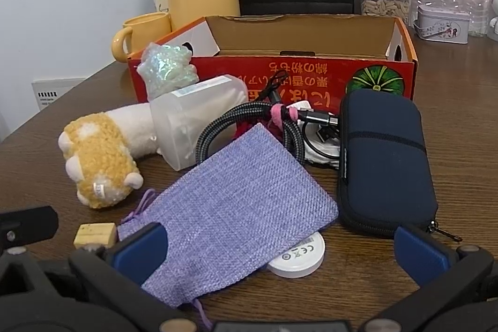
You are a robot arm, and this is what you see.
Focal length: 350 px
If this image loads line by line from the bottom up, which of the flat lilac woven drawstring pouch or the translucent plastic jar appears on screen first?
the flat lilac woven drawstring pouch
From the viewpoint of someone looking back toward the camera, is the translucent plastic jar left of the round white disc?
no
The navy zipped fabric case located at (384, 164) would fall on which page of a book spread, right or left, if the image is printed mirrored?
left
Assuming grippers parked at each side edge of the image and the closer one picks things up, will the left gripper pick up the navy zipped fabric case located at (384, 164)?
no
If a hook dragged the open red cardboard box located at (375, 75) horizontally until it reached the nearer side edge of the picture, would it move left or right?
right
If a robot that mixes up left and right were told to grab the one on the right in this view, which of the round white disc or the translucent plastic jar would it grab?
the translucent plastic jar
